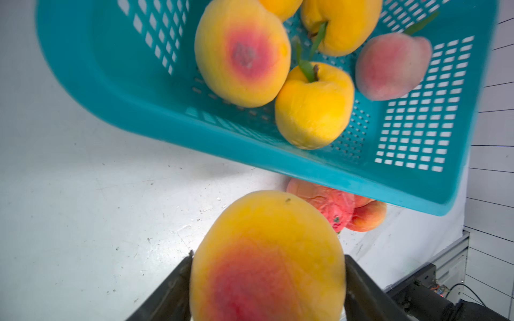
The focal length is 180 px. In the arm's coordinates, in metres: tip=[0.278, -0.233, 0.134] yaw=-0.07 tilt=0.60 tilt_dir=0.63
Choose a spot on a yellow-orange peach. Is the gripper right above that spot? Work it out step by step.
Yellow-orange peach: pixel (267, 220)
Spot straight below the gripper: (263, 262)
Error right in the image ≈ -0.007 m, ignoring height (the point only appears right of the landing spot because of the viewpoint)
Error up in the image ≈ 0.029 m
Image right, in the arm's axes = (cos(yaw), sin(yaw)) = (cos(-0.07), sin(-0.07)) = (0.998, -0.070)
Image up, in the arm's axes = (-sin(yaw), cos(yaw)) = (0.070, 0.998)
Move = error right × image right + error up × image up = -0.007 × (0.998, -0.070) + 0.029 × (0.070, 0.998) = (-0.005, 0.029) m
Goal = tip + move = (0.278, -0.233) + (-0.005, 0.029) = (0.273, -0.204) m
Length of the move = √((-0.005)² + 0.029²) = 0.029 m
Lined up (within 0.02 m)? 0.029 ≥ 0.02, so no
